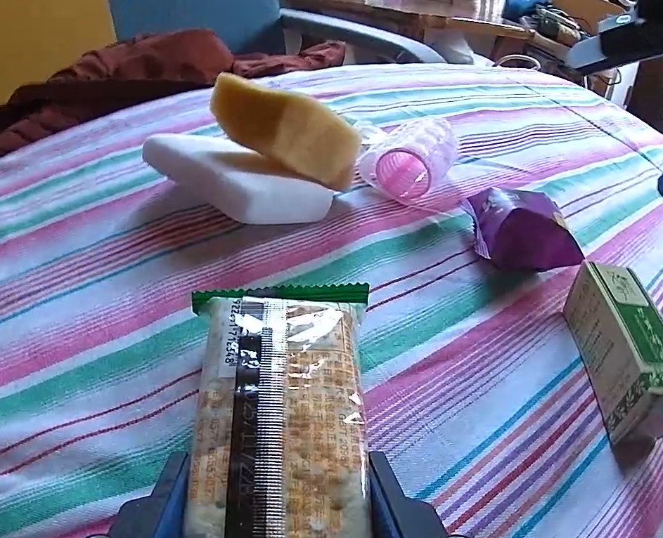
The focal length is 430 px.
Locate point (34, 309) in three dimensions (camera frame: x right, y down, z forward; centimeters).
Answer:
(-13.3, 1.3, 16.1)

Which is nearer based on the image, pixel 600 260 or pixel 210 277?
pixel 210 277

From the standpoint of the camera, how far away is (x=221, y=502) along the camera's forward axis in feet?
0.287

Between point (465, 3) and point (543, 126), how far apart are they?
1.211 m

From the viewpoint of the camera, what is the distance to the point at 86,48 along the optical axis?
68.6cm

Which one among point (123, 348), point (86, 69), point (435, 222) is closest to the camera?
point (123, 348)

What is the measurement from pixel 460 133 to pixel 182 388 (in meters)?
0.297

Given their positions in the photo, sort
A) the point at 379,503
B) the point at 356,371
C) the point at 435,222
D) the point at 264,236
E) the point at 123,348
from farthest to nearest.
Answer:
the point at 435,222 → the point at 264,236 → the point at 123,348 → the point at 356,371 → the point at 379,503

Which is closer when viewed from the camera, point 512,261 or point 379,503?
point 379,503

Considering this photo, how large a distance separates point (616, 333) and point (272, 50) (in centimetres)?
97.7

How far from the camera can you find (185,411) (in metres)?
0.131

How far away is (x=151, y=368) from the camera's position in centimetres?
14.3

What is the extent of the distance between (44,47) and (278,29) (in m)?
0.513

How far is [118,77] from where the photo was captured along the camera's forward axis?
1.426ft

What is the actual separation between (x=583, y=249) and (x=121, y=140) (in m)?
0.330

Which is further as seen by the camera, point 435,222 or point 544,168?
point 544,168

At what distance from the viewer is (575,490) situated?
116 millimetres

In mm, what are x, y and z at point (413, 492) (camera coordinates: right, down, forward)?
(26, 65, 115)

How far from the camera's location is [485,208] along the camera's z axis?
0.204 metres

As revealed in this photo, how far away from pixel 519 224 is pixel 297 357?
129 millimetres

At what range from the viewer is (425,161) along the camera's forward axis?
22.6 cm

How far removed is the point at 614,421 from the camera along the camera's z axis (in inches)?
5.15

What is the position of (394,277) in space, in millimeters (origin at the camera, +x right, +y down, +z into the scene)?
(28, 3, 191)
